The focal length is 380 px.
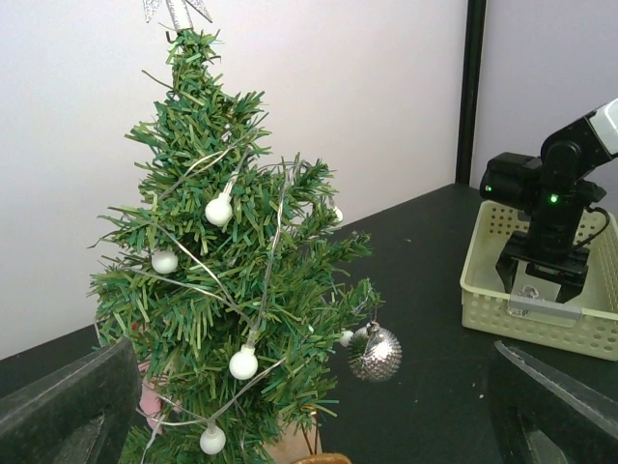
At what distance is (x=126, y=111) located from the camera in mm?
595

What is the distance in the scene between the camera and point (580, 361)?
0.492m

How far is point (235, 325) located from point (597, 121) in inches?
17.17

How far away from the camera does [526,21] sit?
803 millimetres

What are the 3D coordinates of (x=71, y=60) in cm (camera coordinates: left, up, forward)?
(34.0, 24.9, 53.6)

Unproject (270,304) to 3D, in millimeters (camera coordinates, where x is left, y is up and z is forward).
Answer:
(21, -38, 206)

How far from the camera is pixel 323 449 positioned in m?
0.429

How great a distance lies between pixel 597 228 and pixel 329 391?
0.552 metres

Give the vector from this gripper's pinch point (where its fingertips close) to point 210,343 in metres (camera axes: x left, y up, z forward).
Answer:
(0.060, -0.032, 0.131)

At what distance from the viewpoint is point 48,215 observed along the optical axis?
0.596 m

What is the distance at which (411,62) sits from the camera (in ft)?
2.770

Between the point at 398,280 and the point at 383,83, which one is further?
the point at 383,83

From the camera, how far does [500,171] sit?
517 millimetres

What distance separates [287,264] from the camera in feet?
0.851

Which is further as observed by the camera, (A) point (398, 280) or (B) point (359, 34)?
(B) point (359, 34)

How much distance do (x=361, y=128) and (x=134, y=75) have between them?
46.6 centimetres

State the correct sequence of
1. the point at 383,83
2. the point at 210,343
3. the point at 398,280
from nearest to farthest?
the point at 210,343 < the point at 398,280 < the point at 383,83

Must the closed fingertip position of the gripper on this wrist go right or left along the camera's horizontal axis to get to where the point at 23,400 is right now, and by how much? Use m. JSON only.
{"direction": "left", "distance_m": 0.049}

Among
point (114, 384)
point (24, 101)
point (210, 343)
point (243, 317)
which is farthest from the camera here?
point (24, 101)

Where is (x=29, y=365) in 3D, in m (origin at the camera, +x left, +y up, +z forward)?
(0.455, -0.213, 0.608)

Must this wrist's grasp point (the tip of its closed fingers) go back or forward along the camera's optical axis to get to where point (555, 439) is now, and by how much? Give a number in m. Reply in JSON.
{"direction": "back", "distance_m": 0.027}

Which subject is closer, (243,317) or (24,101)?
(243,317)

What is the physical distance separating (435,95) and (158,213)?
0.864 metres

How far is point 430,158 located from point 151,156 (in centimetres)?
68.6

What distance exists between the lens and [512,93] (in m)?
0.883

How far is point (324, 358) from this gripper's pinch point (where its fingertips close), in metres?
0.147

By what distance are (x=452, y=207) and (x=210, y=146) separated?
30.92 inches
